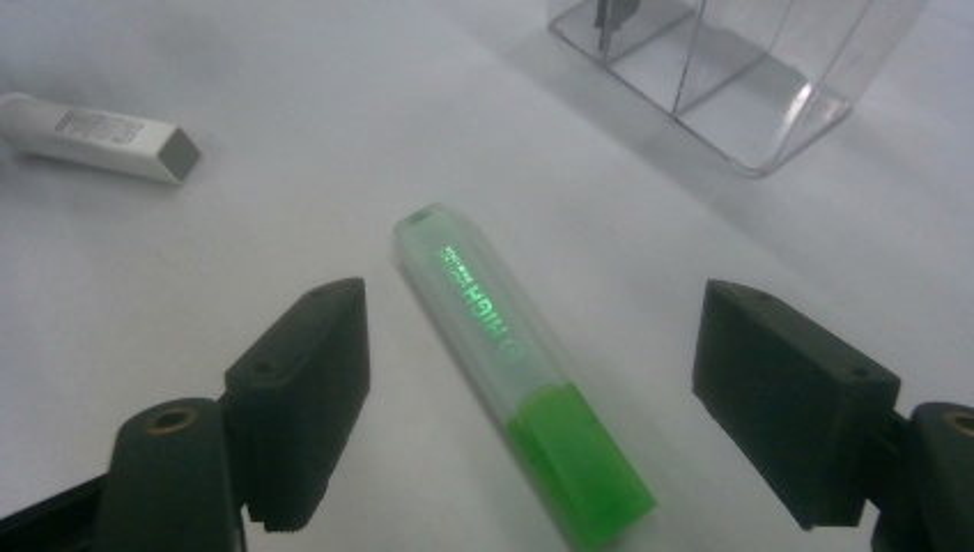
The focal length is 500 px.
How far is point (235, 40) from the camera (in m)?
0.263
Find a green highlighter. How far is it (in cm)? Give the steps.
Pixel: (518, 380)
Edges: (481, 398), (552, 352)
Apparent size = √((552 - 481)² + (398 - 352)²) = 85 px
Physical size ≈ 2.6 cm
Depth = focal length × physical size / apparent size = 500 × 2.6 / 85 = 15.3 cm
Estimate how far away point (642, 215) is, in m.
0.185
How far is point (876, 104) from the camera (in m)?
0.198
